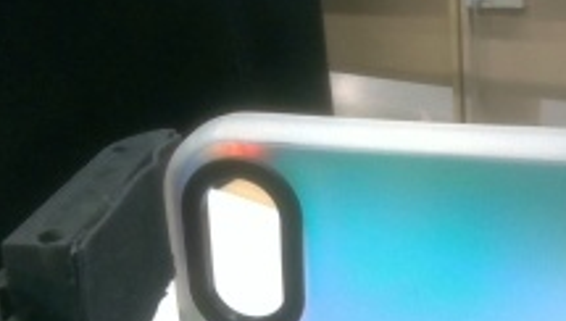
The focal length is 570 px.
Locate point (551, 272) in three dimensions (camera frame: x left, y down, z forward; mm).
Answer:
(-35, 15, 73)

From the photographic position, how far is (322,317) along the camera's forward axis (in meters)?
0.079

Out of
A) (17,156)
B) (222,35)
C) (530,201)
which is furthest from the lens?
(222,35)

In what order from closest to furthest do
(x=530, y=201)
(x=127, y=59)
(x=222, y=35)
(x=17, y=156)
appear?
1. (x=530, y=201)
2. (x=17, y=156)
3. (x=127, y=59)
4. (x=222, y=35)

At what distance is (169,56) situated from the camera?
1.481m

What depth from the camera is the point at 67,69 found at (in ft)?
4.150

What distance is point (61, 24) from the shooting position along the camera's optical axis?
1.247 m

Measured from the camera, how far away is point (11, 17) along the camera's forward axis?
1.167 m

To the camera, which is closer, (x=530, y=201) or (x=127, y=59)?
(x=530, y=201)

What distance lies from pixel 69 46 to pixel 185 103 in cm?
35.8

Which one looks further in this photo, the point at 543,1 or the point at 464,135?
the point at 543,1

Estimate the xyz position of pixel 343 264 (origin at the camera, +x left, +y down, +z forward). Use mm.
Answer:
(-8, 14, 76)

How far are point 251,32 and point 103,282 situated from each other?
1.524 meters

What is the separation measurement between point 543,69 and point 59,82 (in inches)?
49.52

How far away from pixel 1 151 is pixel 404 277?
123.2 centimetres

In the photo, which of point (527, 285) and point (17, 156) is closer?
point (527, 285)

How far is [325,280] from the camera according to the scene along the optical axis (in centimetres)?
7.7

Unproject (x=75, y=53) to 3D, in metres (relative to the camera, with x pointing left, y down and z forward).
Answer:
(0.449, -0.234, 1.276)

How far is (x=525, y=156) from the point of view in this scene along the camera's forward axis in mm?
68

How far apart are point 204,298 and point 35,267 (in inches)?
0.85

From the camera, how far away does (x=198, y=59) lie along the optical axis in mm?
1551

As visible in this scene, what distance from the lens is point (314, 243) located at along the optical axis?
0.248 feet
